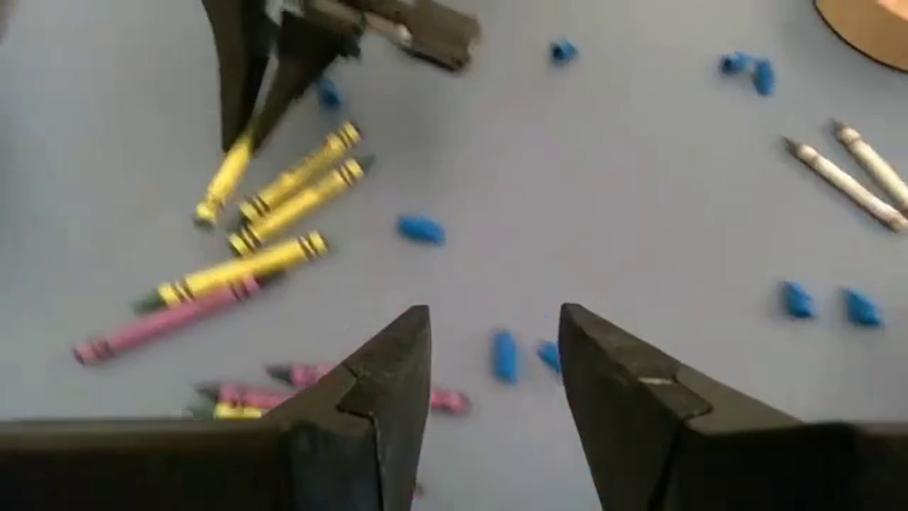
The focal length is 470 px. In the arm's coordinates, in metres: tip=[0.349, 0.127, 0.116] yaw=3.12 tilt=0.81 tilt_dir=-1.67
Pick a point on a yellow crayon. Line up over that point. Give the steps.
Yellow crayon: at (345, 136)
Spot straight below the gripper: (454, 402)
Error right in the image ≈ -0.064 m
Error up in the image ≈ 0.145 m
Image right, in the arm's axes = (cos(yaw), sin(yaw)) = (cos(3.12), sin(3.12)) = (-1.000, 0.022)
Image up, in the arm's axes = (-sin(yaw), cos(yaw)) = (-0.022, -1.000)
Move = error right × image right + error up × image up = -0.064 × (-1.000, 0.022) + 0.145 × (-0.022, -1.000) = (0.061, -0.146) m
Target = tip + move = (0.349, 0.127) + (0.061, -0.146) = (0.410, -0.019) m
Distance to move = √(0.061² + (-0.146)²) = 0.158 m
Lined up to begin with (within 0.02 m)? 0.158 ≥ 0.02, so no
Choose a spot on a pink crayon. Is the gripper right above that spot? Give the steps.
Pink crayon: at (162, 321)
Spot straight below the gripper: (454, 402)
Error right in the image ≈ -0.137 m
Error up in the image ≈ 0.032 m
Image right, in the arm's axes = (cos(yaw), sin(yaw)) = (cos(3.12), sin(3.12)) = (-1.000, 0.022)
Image up, in the arm's axes = (-sin(yaw), cos(yaw)) = (-0.022, -1.000)
Move = error right × image right + error up × image up = -0.137 × (-1.000, 0.022) + 0.032 × (-0.022, -1.000) = (0.136, -0.035) m
Target = tip + move = (0.349, 0.127) + (0.136, -0.035) = (0.485, 0.092) m
Distance to move = √(0.136² + (-0.035)²) = 0.140 m
Lined up (within 0.02 m)? 0.140 ≥ 0.02, so no
